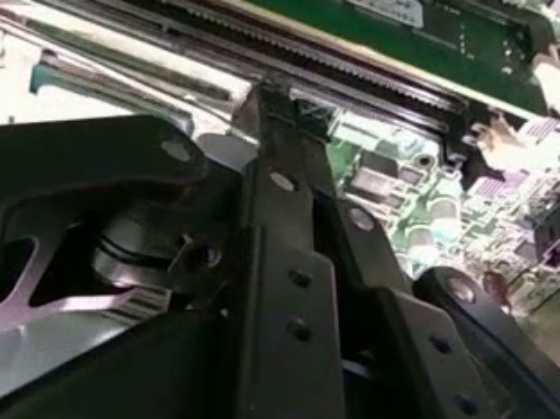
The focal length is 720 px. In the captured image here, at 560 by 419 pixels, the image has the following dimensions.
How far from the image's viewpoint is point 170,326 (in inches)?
3.28

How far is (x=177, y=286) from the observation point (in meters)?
0.110

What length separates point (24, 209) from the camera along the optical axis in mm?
84

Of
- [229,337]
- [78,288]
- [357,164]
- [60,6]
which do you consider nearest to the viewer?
[229,337]

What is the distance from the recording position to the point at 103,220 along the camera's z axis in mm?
104

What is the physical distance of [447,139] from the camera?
169mm

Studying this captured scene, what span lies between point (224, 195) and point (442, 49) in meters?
0.050

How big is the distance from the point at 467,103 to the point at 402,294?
0.245ft

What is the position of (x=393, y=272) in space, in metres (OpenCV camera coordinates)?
(0.018, 0.010, 0.115)

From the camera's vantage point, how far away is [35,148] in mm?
92

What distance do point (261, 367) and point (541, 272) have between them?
0.515 ft

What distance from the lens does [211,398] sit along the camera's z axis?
75 mm

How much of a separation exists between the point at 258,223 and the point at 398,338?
0.025 metres

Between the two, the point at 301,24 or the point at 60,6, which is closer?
the point at 301,24

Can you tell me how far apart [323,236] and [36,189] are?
5.1cm

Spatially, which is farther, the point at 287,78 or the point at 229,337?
the point at 287,78

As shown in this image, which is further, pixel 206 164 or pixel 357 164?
pixel 357 164

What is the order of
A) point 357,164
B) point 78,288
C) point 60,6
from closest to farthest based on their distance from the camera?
point 78,288, point 60,6, point 357,164

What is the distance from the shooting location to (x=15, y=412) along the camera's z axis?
0.063 m

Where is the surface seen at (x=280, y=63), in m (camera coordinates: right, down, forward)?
(0.000, -0.034, 0.165)

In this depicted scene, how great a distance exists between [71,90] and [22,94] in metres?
0.014

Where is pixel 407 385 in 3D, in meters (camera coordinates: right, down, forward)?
(0.015, 0.021, 0.087)

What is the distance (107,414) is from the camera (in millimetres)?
68
